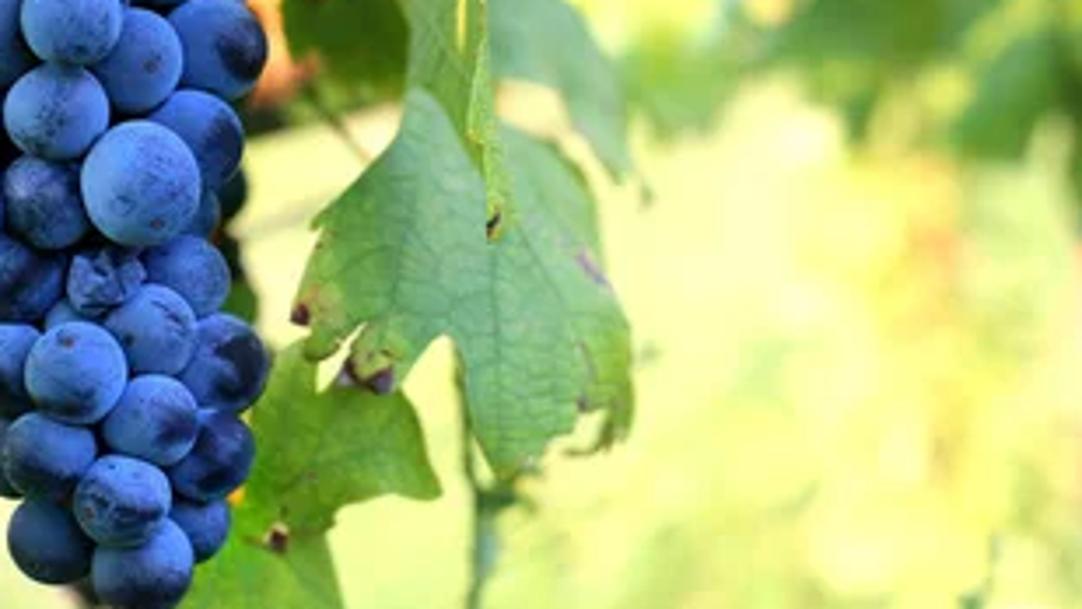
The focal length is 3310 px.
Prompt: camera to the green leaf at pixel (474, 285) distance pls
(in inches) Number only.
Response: 17.3

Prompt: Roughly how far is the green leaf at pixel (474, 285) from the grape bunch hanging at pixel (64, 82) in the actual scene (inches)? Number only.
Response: 2.7

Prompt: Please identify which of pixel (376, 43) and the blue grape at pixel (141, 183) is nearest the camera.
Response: blue grape at pixel (141, 183)

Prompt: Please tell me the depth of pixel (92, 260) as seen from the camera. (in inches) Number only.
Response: 15.7

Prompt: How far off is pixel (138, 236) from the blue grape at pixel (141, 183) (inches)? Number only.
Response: 0.3

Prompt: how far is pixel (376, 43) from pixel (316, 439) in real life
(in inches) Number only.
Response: 3.6

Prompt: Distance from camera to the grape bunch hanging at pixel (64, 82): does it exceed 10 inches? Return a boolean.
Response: true

